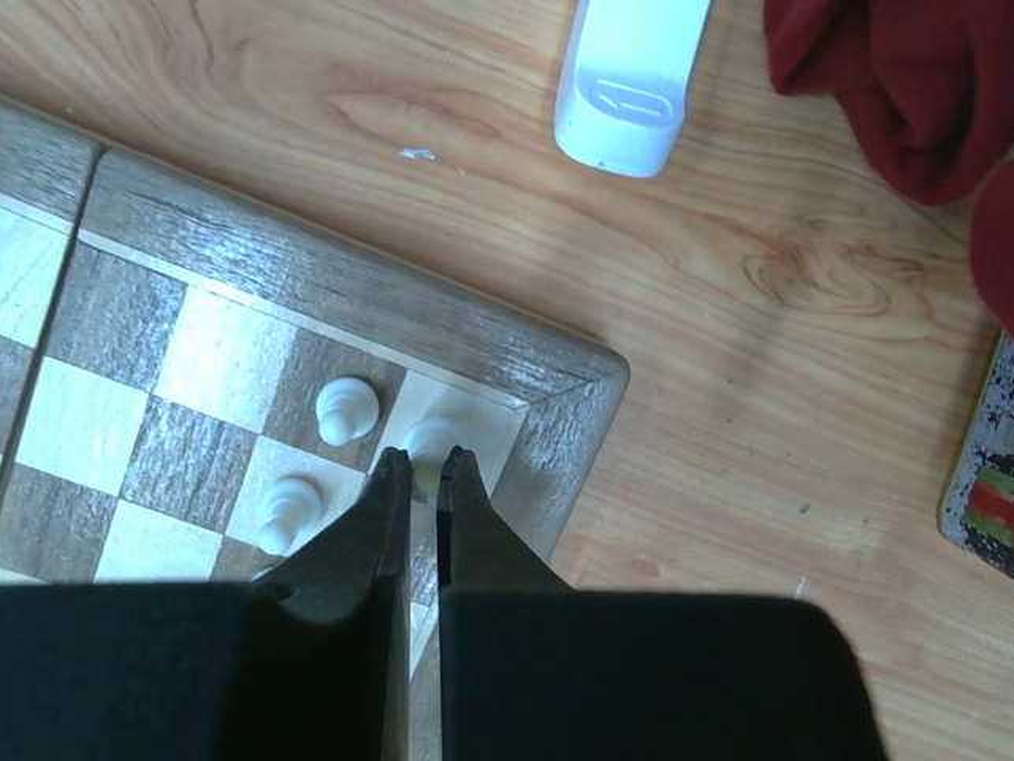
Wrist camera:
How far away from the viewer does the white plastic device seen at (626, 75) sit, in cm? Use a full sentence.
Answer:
The white plastic device seen at (626, 75) is at a depth of 16.5 cm.
